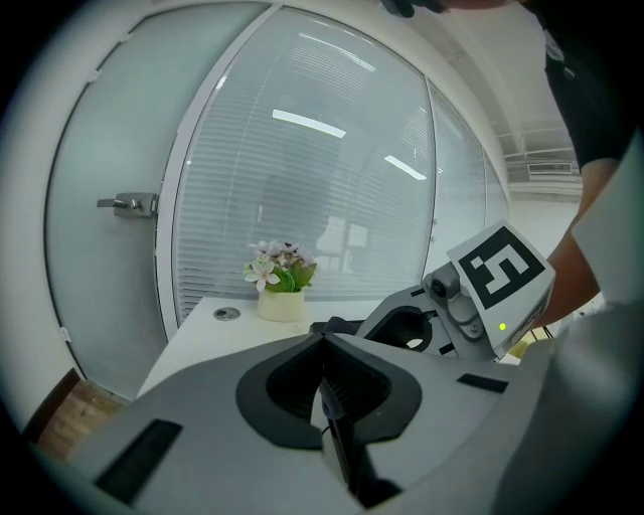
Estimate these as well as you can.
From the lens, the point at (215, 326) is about 0.276 meters away.
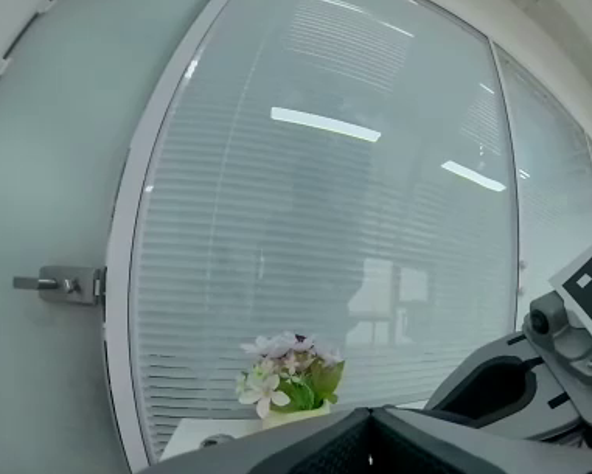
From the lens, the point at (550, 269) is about 0.567 meters away.
